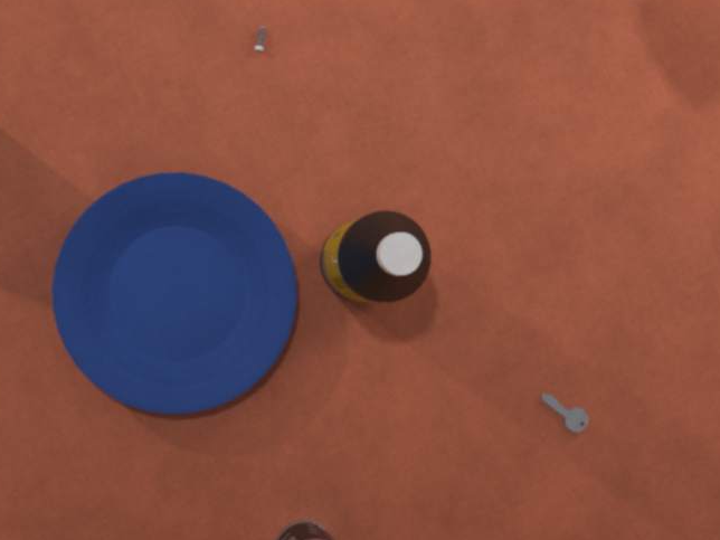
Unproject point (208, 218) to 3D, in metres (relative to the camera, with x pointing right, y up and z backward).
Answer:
(-0.127, 0.043, -0.886)

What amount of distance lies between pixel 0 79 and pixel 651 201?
575mm

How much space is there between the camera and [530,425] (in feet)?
3.073

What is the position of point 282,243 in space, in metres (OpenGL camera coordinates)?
(-0.065, 0.022, -0.881)

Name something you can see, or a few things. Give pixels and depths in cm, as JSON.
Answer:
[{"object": "key", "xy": [569, 415], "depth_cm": 93.9}, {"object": "plate", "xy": [174, 293], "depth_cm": 88.4}]

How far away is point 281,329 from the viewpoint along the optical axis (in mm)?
881

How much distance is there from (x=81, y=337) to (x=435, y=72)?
379 millimetres

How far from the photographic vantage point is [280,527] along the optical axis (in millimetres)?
898

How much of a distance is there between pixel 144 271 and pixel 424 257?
0.813ft

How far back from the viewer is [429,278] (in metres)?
0.925

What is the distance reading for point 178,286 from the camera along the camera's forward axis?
34.83 inches

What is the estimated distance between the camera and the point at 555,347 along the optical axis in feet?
3.090

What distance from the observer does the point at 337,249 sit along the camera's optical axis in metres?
0.809

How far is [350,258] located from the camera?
30.65 inches

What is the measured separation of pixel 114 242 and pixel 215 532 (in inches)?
10.20
